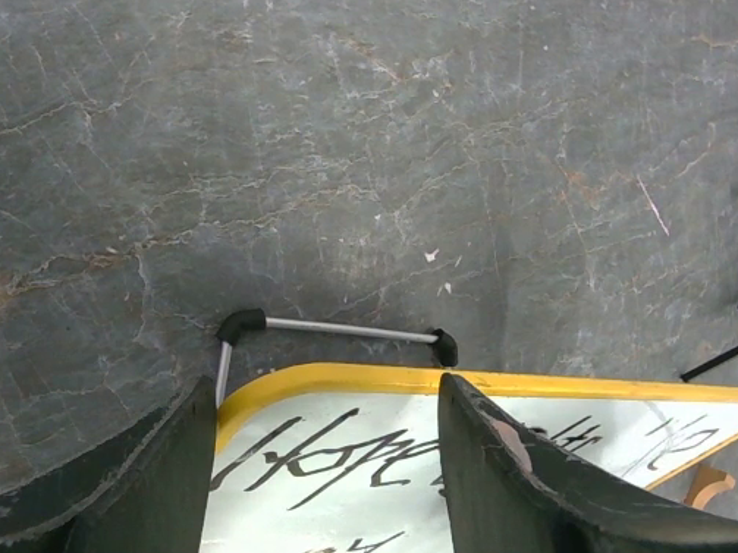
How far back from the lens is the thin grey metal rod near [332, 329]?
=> approximately 0.340 meters
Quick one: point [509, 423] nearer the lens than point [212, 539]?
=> yes
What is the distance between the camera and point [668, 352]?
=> approximately 0.555 meters
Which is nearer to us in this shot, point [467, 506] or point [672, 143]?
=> point [467, 506]
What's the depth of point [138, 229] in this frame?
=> approximately 0.274 meters
